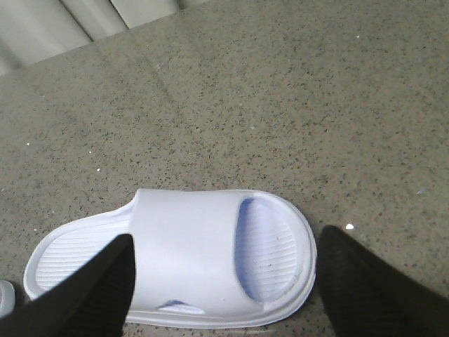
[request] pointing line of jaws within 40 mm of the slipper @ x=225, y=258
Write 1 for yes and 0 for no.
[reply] 0
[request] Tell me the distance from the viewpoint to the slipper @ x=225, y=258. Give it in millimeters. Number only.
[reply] 213
